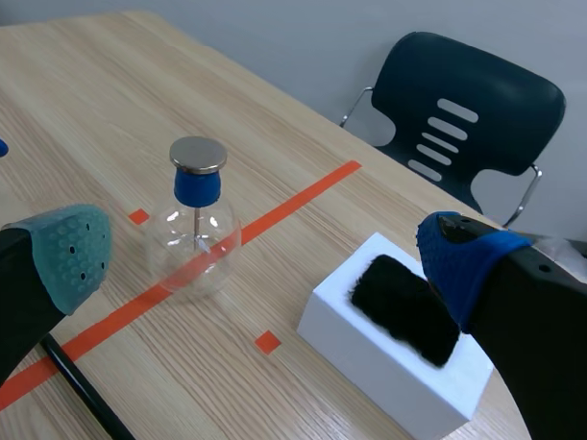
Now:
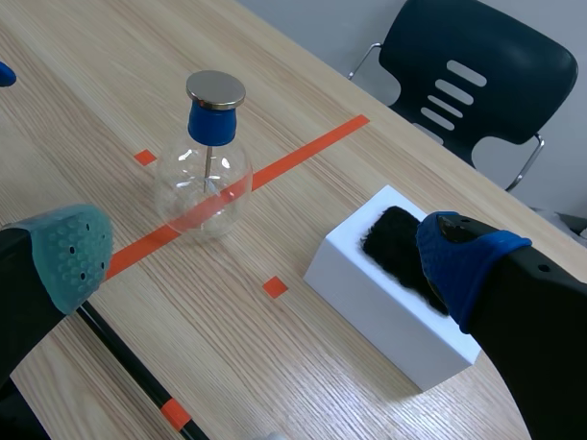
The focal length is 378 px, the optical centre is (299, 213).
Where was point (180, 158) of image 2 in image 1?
[169, 219]
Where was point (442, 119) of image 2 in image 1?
[438, 155]
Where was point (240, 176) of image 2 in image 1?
[229, 232]
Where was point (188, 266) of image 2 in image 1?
[180, 325]
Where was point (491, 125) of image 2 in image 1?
[487, 158]
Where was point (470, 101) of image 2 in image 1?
[464, 136]
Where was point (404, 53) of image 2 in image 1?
[396, 94]
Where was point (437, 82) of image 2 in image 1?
[430, 119]
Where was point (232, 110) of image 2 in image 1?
[216, 172]
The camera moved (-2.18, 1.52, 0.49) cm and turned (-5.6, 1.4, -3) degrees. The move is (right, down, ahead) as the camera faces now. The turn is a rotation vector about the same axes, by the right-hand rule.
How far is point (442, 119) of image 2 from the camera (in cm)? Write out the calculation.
In image 1: (438, 155)
Lens distortion: small
Without the rotation = (438, 155) rotated by (5.6, -1.4, 3) degrees = (434, 124)
Disparity in x = 434 − 442 = -8 px, too small to triangulate
Estimated depth ≈ 108.3 cm
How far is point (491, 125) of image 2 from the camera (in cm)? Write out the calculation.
In image 1: (487, 158)
Lens distortion: small
Without the rotation = (487, 158) rotated by (5.6, -1.4, 3) degrees = (482, 130)
Disparity in x = 482 − 491 = -9 px, too small to triangulate
Estimated depth ≈ 95.6 cm
